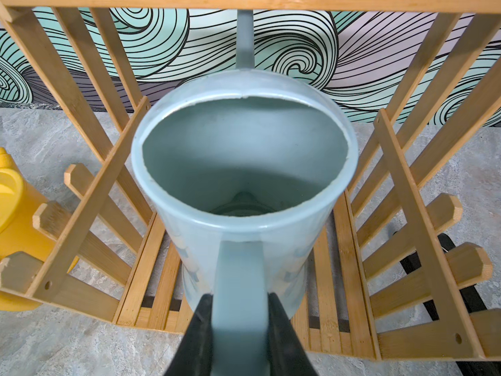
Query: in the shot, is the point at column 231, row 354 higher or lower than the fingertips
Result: Lower.
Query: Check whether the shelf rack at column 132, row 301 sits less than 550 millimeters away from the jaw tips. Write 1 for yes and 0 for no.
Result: 1
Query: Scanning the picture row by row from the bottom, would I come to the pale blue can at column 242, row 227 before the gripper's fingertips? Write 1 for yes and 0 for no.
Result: 0.
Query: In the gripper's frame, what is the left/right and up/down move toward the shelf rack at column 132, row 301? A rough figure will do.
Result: Left by 121 millimeters, down by 153 millimeters.
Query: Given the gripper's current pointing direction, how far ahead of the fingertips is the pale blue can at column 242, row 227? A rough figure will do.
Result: Roughly 13 millimeters.
